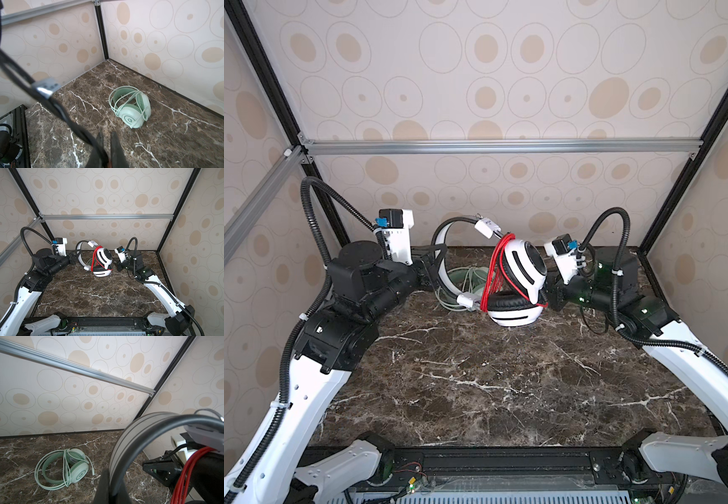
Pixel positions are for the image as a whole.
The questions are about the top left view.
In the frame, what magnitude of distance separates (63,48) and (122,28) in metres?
0.414

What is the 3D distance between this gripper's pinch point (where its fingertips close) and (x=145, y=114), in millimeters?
334

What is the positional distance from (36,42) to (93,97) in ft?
1.463

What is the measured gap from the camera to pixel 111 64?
0.784 meters

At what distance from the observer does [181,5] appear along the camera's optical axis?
1.176 ft

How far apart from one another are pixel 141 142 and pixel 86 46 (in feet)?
2.268

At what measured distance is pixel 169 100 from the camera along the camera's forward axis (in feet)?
1.638

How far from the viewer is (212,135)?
1.242 ft

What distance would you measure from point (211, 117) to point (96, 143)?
1.843ft

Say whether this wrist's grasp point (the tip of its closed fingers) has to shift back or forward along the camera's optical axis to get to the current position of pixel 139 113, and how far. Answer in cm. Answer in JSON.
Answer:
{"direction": "forward", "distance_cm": 27.9}

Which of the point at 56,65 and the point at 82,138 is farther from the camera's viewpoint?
the point at 56,65

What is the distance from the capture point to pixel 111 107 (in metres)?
0.458

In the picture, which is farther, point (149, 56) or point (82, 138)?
point (149, 56)

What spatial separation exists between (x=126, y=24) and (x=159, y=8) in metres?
0.206

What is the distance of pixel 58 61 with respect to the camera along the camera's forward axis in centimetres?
64.4

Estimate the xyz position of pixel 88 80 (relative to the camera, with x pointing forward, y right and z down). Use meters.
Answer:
(0.687, -0.175, -0.024)

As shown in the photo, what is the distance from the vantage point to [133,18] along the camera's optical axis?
525mm

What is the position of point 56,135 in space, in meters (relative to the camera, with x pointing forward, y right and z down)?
(0.444, -0.267, 0.234)

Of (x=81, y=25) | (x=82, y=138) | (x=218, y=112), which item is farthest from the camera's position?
(x=81, y=25)

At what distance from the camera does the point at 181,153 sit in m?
0.353

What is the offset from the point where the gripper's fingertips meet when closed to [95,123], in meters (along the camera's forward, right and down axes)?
(0.366, -0.075, 0.134)

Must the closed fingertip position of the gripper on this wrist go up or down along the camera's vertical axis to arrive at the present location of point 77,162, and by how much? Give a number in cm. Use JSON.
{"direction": "down", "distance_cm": 23.9}

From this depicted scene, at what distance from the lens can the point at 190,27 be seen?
37.2cm

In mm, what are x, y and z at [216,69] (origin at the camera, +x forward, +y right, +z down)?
(383, 401, -52)

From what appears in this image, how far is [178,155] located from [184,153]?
0.023 metres

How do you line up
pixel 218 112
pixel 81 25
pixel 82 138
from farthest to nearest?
pixel 81 25 → pixel 218 112 → pixel 82 138

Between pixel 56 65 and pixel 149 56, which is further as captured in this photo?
pixel 56 65
